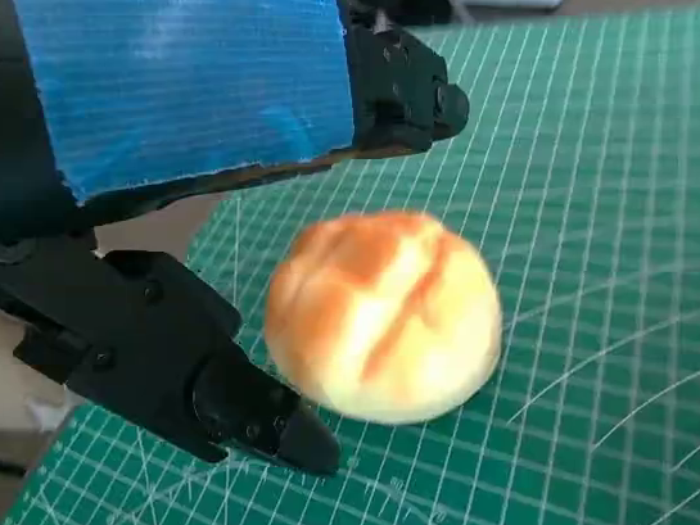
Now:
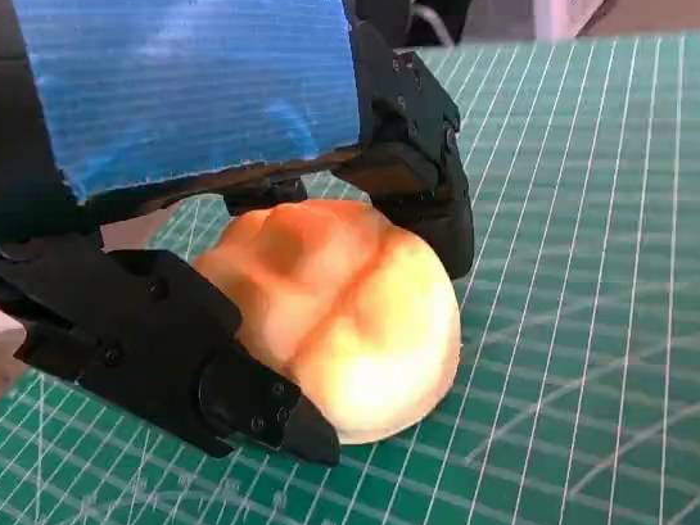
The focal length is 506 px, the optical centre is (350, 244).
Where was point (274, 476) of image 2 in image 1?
[346, 443]
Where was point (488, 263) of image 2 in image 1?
[515, 249]
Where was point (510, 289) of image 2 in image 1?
[535, 273]
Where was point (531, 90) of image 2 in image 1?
[544, 73]
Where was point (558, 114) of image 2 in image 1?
[572, 99]
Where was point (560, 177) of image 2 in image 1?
[577, 164]
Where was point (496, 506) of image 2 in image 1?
[534, 459]
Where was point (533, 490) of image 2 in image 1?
[563, 446]
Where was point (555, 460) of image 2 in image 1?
[581, 420]
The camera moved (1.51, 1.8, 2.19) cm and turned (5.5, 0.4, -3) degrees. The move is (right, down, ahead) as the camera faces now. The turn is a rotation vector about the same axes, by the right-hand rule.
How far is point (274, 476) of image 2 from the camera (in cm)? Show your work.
Same point in image 1: (346, 443)
Lens distortion: small
Corrected for the turn = (346, 443) rotated by (-5.5, -0.4, 3) degrees = (330, 501)
Parallax in x = 330 − 274 = 56 px
Pixels from centre = 330 − 350 = -20 px
Depth = (focal length × move right − pixels from centre × move ahead) / parallax = (506 × 1.51 − (-20) × 2.19) / 56 = (764.06 − (-43.8)) / 56 = 807.86 / 56 = 14.4 cm
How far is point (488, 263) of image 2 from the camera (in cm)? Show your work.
Same point in image 1: (515, 249)
Lens distortion: small
Corrected for the turn = (515, 249) rotated by (-5.5, -0.4, 3) degrees = (510, 306)
Parallax in y = 306 − 263 = 43 px
Pixels from centre = 306 − 244 = 62 px
Depth = (focal length × move down − pixels from centre × move ahead) / parallax = (506 × 1.8 − 62 × 2.19) / 43 = (910.8 − 135.78) / 43 = 775.02 / 43 = 18.0 cm
